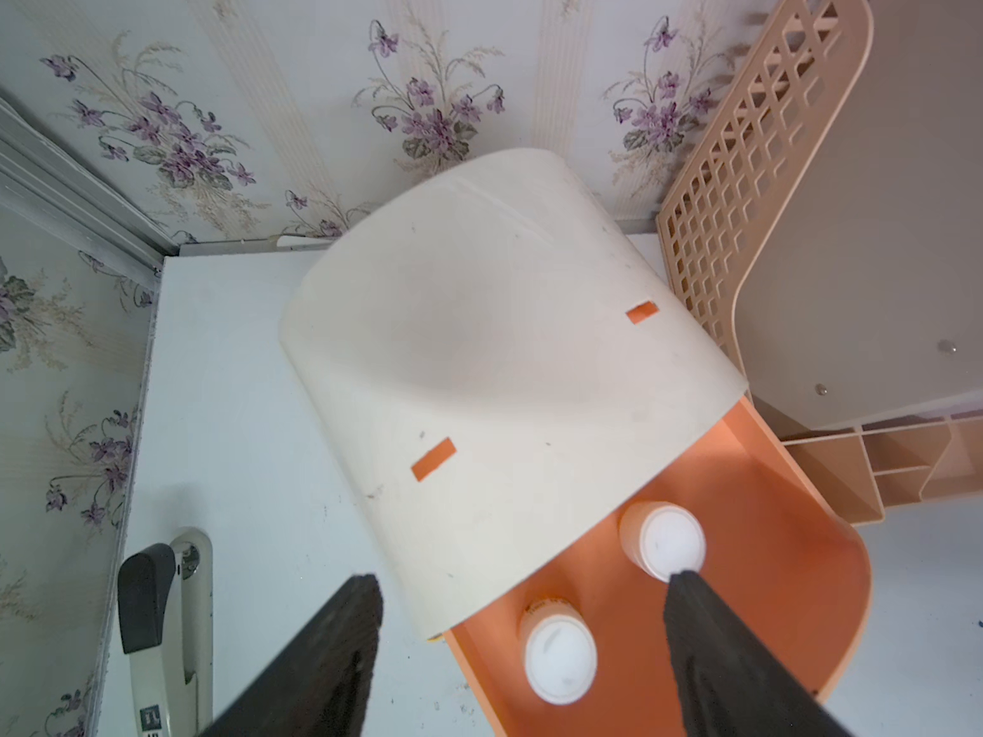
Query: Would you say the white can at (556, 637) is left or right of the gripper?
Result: Right
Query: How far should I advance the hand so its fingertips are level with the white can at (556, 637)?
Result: About 0.053 m
